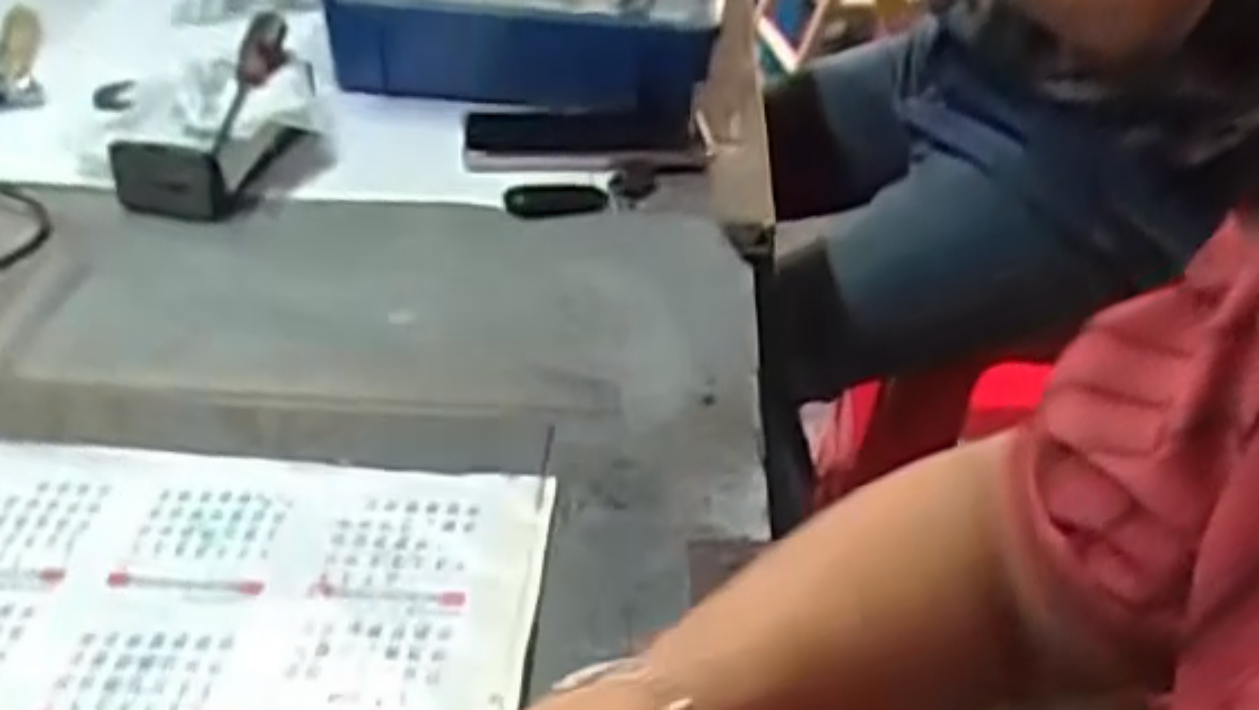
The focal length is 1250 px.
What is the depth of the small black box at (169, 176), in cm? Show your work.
Opposite edges: (111, 172), (226, 188)
Actual span ≈ 7.0 cm
Apparent span = √((226 − 111)² + (188 − 172)²) = 116 px
Depth = focal length × actual span / apparent span = 1250 × 7.0 / 116 = 75.4 cm
